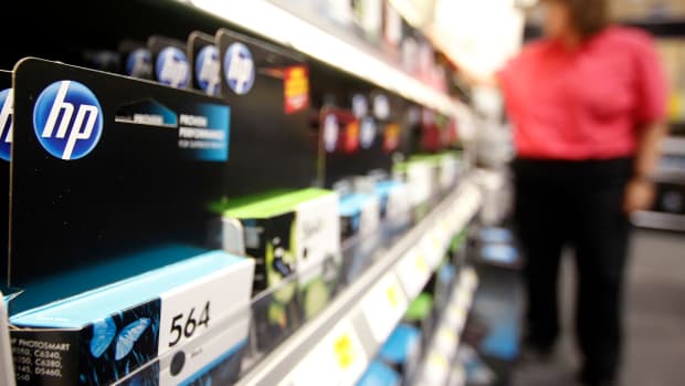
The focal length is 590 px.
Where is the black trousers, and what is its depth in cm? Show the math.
Pixel: (593, 242)
Edges: (565, 163), (591, 375)
Span in the image = √((591 − 565)² + (375 − 163)²) = 214 px
Actual span ≈ 81.5 cm
Distance from the camera = focal length × actual span ÷ span in the image = 590 × 81.5 ÷ 214 = 224.7 cm
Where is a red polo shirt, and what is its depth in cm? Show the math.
Pixel: (585, 95)
Edges: (509, 117), (662, 73)
Span in the image = √((662 − 509)² + (117 − 73)²) = 159 px
Actual span ≈ 56.9 cm
Distance from the camera = focal length × actual span ÷ span in the image = 590 × 56.9 ÷ 159 = 211.1 cm
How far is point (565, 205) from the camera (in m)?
2.243
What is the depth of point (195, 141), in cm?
85.4
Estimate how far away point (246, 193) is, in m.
1.003
